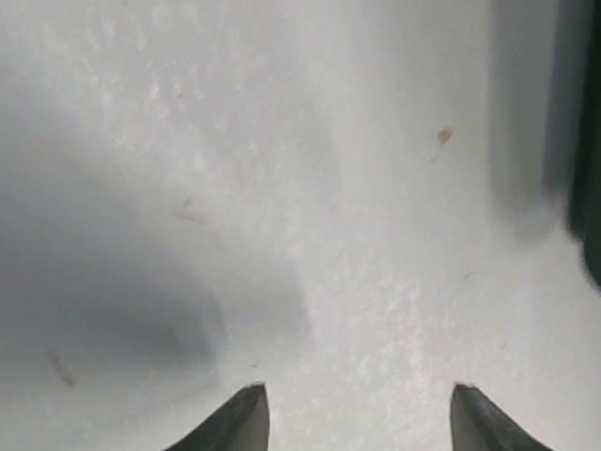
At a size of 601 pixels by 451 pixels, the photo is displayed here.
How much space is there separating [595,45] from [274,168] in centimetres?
10.5

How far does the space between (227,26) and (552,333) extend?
6.60 inches

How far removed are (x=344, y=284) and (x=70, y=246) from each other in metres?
0.068

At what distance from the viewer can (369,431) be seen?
0.633ft

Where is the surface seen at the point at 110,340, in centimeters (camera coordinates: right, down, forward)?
(-3.8, 2.3, 13.5)

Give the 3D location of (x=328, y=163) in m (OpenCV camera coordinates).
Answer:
(0.007, -0.014, 0.152)

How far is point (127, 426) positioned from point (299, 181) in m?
0.065

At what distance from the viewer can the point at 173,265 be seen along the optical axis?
13.8 centimetres

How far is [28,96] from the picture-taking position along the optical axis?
0.113 metres

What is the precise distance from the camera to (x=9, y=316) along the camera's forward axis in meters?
0.123

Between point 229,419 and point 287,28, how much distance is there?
2.97 inches

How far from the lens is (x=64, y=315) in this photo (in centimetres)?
12.8

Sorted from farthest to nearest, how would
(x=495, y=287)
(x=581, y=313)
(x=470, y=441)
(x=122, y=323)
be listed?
(x=581, y=313) > (x=495, y=287) > (x=122, y=323) > (x=470, y=441)

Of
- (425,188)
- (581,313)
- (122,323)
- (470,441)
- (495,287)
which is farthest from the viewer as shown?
(581,313)

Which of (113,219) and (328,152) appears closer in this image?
(113,219)

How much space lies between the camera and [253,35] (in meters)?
0.132

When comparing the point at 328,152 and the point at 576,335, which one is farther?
the point at 576,335

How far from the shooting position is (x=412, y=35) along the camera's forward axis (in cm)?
15.4

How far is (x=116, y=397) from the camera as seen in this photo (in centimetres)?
14.0

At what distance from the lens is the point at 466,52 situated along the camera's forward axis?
6.47 inches

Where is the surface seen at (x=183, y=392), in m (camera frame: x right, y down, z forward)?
(-0.026, 0.038, 0.150)

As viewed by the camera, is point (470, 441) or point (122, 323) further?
point (122, 323)

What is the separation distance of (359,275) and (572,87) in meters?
0.087
